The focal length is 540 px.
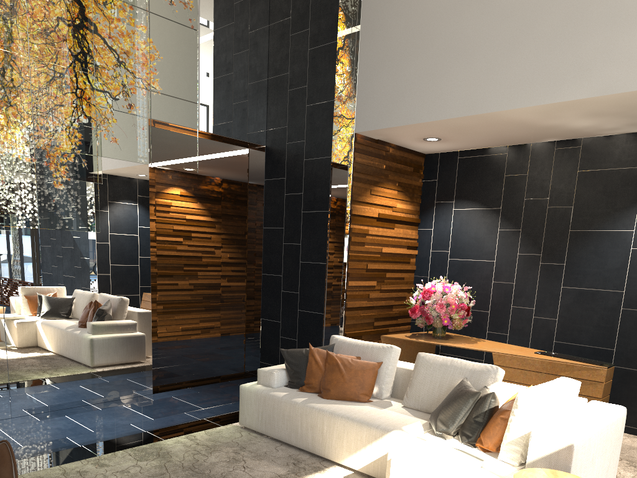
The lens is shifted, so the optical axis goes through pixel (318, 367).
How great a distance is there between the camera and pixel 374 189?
19.1 ft

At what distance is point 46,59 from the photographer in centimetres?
372

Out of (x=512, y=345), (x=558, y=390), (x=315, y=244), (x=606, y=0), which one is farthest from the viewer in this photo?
(x=315, y=244)

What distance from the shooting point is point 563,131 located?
16.3ft

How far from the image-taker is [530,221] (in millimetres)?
5630

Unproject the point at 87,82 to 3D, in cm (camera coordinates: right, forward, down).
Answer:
(-170, 394, -210)

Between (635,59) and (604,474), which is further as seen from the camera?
(635,59)

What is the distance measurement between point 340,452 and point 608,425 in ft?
5.85

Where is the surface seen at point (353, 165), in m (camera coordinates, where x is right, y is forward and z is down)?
(0.36, 5.53, -2.09)

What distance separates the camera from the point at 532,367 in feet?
16.3

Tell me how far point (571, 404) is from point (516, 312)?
267 cm

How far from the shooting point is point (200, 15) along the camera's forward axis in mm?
5474

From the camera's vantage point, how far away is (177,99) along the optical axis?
14.7 feet

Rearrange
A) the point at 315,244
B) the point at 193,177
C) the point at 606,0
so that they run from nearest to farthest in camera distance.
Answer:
1. the point at 606,0
2. the point at 315,244
3. the point at 193,177

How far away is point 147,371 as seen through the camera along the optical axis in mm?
5741

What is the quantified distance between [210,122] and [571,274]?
4101mm

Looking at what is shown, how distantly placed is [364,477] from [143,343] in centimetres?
300

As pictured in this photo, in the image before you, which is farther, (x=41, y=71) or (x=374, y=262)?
(x=374, y=262)

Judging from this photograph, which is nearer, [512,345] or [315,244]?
[512,345]

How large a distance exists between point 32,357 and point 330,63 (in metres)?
4.16

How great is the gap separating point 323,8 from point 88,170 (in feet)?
10.6

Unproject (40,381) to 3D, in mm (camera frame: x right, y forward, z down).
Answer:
(-2572, 4957, 123)

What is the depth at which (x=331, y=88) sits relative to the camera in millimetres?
5593
